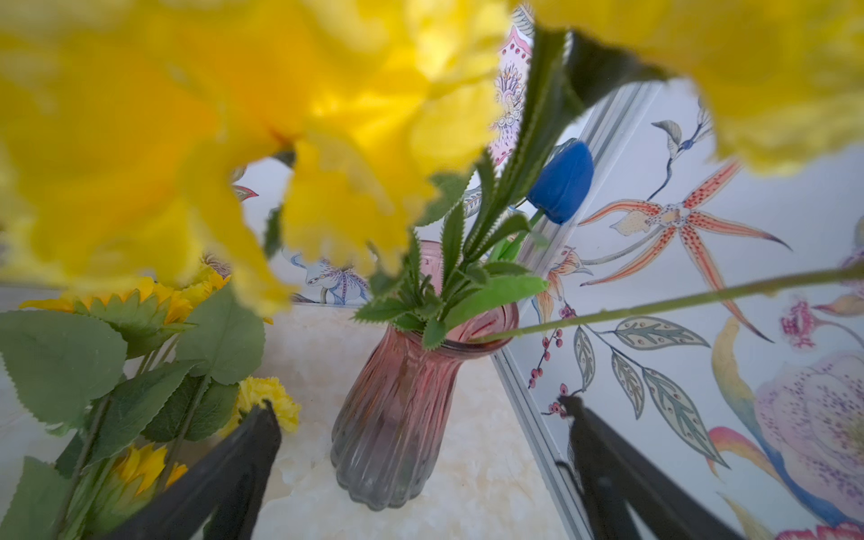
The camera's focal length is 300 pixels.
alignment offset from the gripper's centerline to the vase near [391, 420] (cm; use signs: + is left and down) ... +2.6, +12.8
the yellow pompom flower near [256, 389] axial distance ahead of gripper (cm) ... 13.4
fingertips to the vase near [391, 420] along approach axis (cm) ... 9.9
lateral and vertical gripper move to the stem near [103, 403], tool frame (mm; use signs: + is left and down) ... +228, +94
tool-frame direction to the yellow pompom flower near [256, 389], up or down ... down
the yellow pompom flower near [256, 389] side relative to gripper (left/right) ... left
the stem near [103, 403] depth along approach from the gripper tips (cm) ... 8.4
